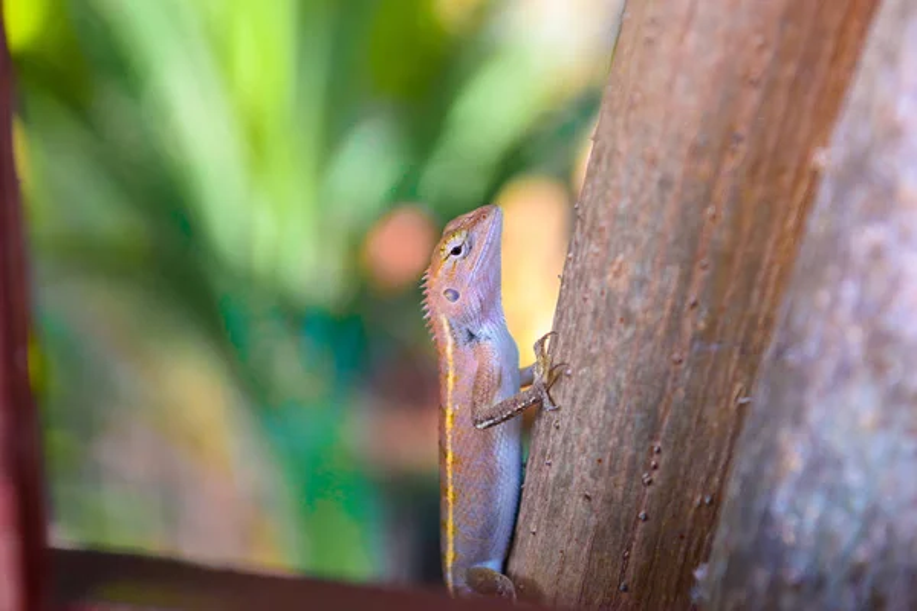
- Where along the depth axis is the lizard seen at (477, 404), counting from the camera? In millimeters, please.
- 161 mm
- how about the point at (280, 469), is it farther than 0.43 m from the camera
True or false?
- false
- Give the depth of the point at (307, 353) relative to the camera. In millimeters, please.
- 216 mm
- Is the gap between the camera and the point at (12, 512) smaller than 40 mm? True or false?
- false
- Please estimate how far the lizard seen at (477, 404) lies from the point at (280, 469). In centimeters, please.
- 8.8 cm
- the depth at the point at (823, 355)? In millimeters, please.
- 91 mm
